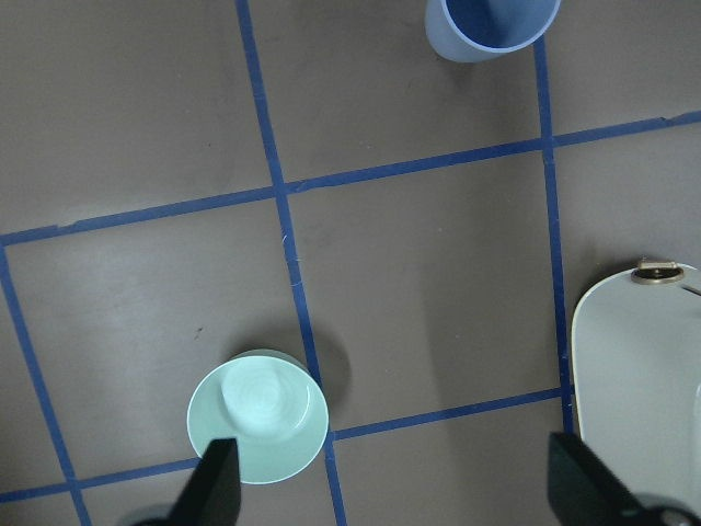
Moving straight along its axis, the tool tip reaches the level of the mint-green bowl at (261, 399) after 11.9 inches.
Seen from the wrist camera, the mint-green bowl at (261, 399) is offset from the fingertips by 3.9 inches to the left.
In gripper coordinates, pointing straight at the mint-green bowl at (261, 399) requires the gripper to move down.
